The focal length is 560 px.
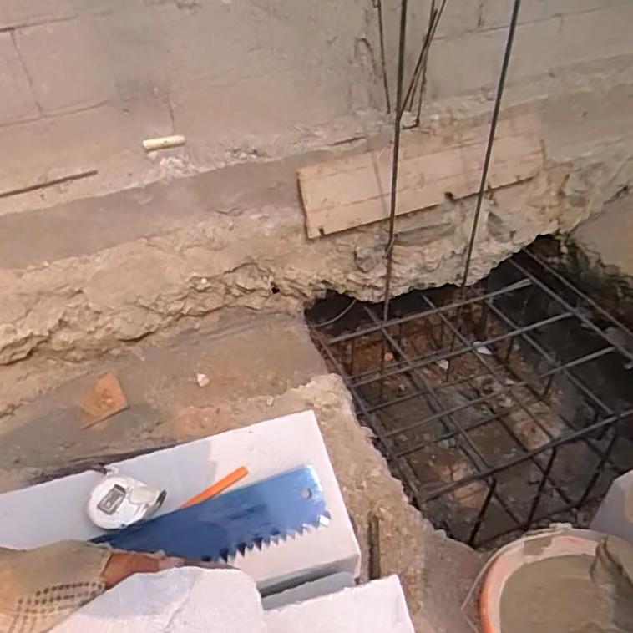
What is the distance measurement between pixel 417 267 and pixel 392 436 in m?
0.696

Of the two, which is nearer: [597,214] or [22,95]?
[22,95]

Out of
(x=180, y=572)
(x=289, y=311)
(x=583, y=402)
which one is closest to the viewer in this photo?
(x=180, y=572)

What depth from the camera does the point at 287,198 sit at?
159.2cm

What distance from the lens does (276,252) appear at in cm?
164.6

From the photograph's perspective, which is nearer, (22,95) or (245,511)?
(245,511)

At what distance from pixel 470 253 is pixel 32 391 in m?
1.482

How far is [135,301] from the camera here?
1510 millimetres

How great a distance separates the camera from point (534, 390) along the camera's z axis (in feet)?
7.753

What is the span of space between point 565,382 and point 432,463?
670mm

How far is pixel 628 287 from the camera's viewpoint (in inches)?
76.54

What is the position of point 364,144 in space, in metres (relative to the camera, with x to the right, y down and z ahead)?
(0.146, -0.521, 1.691)

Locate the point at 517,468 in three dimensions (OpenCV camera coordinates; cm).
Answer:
(73.2, 55.5, 203.0)

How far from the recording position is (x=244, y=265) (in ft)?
5.366

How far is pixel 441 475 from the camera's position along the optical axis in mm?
2102

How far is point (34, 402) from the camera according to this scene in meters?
1.508

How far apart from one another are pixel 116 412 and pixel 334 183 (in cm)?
88.3

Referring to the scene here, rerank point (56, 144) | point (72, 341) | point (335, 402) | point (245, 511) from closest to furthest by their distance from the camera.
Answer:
point (245, 511)
point (335, 402)
point (56, 144)
point (72, 341)

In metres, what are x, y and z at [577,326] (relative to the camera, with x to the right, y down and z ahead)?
(1.025, 0.041, 2.189)

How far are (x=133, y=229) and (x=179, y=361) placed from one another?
0.396 m

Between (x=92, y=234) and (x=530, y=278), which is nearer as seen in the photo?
(x=92, y=234)

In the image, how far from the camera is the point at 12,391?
1.502 metres

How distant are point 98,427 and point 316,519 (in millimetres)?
1006
